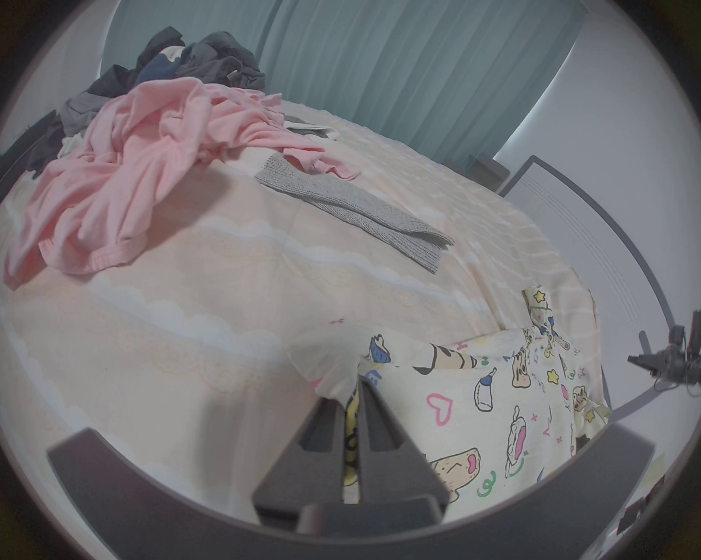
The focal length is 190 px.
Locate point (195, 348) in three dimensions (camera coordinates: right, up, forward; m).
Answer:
(-0.075, -0.033, 0.073)

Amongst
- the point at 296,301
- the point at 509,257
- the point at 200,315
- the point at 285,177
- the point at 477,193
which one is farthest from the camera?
the point at 477,193

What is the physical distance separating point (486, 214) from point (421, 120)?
2.888ft

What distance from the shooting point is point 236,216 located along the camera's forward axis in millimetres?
131

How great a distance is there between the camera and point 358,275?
143 millimetres

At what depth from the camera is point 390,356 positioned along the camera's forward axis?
0.105 metres

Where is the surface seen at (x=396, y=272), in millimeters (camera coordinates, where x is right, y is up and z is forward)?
(40, 7, 163)

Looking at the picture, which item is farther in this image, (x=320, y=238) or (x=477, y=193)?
(x=477, y=193)

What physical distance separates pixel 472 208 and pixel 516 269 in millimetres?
252

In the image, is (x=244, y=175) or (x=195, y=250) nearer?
(x=195, y=250)

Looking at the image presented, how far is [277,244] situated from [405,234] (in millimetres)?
138

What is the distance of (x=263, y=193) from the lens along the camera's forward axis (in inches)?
6.33

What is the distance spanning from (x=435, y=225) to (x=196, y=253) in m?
0.278

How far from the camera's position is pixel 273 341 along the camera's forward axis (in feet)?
0.299

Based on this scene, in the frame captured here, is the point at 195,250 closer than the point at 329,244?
Yes

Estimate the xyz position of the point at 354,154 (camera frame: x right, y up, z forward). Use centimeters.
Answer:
(0.8, 23.5, 31.3)

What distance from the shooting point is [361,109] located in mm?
907

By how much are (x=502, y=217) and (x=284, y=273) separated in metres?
0.838

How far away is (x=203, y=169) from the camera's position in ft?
0.485

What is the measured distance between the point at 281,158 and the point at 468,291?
0.256 metres

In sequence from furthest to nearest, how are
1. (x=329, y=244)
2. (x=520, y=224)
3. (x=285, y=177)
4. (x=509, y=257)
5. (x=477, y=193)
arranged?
(x=477, y=193) > (x=520, y=224) > (x=509, y=257) > (x=285, y=177) > (x=329, y=244)

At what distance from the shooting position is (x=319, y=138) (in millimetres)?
316

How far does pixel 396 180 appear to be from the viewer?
1.126 ft
